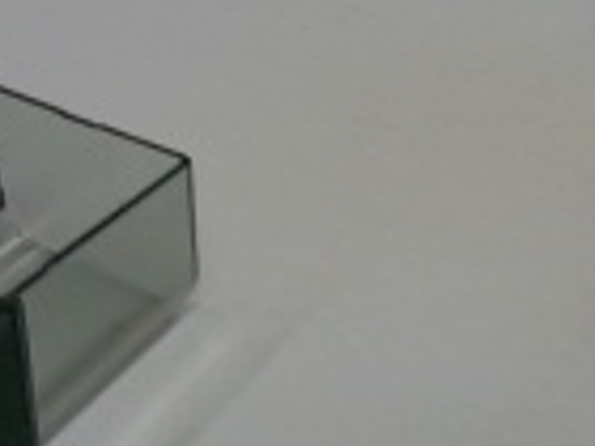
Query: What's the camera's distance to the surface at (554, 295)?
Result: 0.233 meters or so.
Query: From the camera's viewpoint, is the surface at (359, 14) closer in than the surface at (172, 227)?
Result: Nope
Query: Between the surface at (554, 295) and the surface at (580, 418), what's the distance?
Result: Somewhere around 0.042 meters.
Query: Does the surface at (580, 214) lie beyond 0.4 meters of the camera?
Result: Nope
